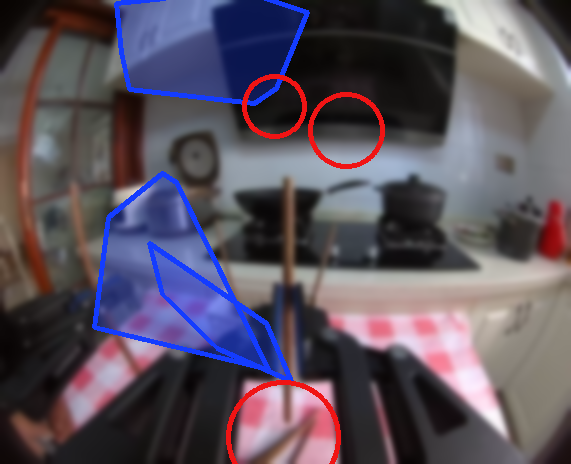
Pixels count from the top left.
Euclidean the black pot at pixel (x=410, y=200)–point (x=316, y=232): 0.36 meters
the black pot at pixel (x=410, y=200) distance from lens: 0.56 meters
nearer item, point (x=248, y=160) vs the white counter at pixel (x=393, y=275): the white counter at pixel (x=393, y=275)
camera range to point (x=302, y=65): 0.62 meters
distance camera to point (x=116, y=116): 0.91 meters
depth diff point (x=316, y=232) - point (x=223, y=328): 0.52 meters
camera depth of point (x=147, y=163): 1.14 meters
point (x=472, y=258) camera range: 0.50 meters
